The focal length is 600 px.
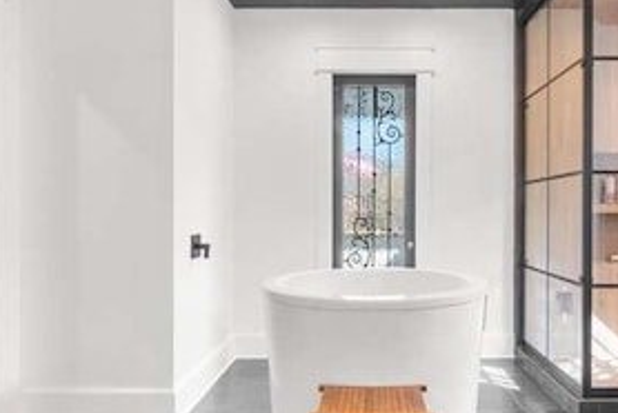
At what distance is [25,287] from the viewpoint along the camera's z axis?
3.24 meters

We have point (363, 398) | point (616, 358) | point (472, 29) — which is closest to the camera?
point (363, 398)

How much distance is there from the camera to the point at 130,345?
3201 mm

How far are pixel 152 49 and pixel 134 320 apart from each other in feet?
4.55

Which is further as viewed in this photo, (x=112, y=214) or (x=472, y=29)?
(x=472, y=29)

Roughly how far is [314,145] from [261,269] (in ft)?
3.31

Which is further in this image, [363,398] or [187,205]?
[187,205]

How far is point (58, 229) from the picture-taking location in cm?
323

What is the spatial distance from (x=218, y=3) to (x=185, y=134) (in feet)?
4.00

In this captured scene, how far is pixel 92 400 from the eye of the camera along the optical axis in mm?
3195

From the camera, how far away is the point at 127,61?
3.19 m

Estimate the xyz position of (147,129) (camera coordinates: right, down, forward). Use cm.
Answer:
(-80, -39, 319)

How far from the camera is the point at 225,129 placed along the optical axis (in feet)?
14.3

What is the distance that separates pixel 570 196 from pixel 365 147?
65.5 inches

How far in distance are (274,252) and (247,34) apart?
163 cm

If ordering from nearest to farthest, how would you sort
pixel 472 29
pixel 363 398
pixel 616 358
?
1. pixel 363 398
2. pixel 616 358
3. pixel 472 29

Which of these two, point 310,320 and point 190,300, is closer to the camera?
point 310,320

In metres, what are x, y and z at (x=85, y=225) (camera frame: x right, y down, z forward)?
(-1.11, 0.10, 3.22)

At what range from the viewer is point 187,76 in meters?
3.45

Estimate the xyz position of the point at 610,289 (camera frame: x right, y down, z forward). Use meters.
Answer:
(1.65, 0.46, 3.12)

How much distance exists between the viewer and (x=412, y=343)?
8.25 feet

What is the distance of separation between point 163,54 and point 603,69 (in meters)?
2.34

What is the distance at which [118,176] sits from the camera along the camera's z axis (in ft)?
10.5
